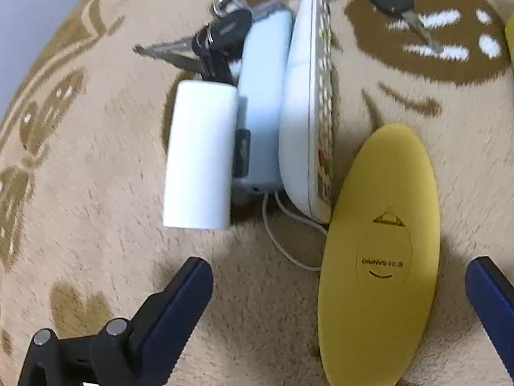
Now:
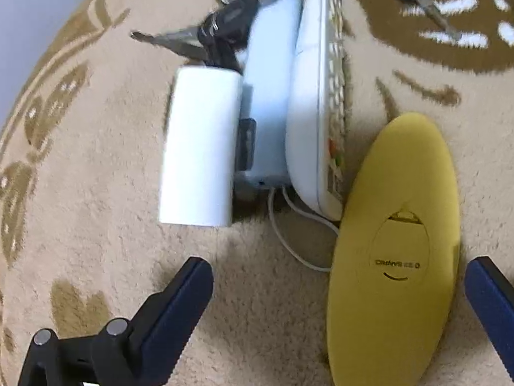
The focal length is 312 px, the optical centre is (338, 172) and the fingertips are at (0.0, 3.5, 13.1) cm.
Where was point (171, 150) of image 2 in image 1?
[172, 158]
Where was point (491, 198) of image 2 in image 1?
[469, 202]
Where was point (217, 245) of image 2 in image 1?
[212, 247]
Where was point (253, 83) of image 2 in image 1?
[247, 95]
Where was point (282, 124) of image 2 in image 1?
[275, 133]
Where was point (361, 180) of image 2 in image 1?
[348, 186]
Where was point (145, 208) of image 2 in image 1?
[144, 212]
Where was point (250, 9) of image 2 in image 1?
[243, 24]
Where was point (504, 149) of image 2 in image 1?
[482, 156]
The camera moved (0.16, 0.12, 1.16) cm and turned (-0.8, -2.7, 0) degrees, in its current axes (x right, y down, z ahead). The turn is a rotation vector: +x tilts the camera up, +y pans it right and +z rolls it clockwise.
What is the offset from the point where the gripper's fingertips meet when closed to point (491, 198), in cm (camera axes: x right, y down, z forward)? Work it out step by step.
Match in image 1: (469, 202)
Lens distortion: too large to triangulate
Depth by eye ≈ 13.9 cm
Right of the camera ≈ 7.5 cm
Down from the camera ≈ 1.3 cm
From the fingertips = (right, down, depth) − fingertips = (7.5, 1.3, 13.9) − (0.0, 3.5, 13.1) = (7.5, -2.2, 0.8) cm
Between the fingers? no
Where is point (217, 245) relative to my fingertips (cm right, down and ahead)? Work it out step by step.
Match in image 1: (212, 247)
Lens distortion: large, but it has little effect on this depth
With the camera's turn undone = (212, 247) rotated by (0.8, 2.7, 0) degrees = (229, 241)
Shift in x = 229 − 217 = 12 px
Pixels from centre = 229 − 338 = -109 px
Depth = (focal length × move right − pixels from centre × move ahead) / shift = (312 × 0.16 − (-109) × 1.16) / 12 = (49.92 − (-126.44)) / 12 = 176.36 / 12 = 14.7 cm
Right of the camera ≈ -6.2 cm
Down from the camera ≈ 3.7 cm
From the fingertips = (right, down, depth) − fingertips = (-6.2, 3.7, 14.7) − (0.0, 3.5, 13.1) = (-6.2, 0.2, 1.6) cm
Between the fingers? no
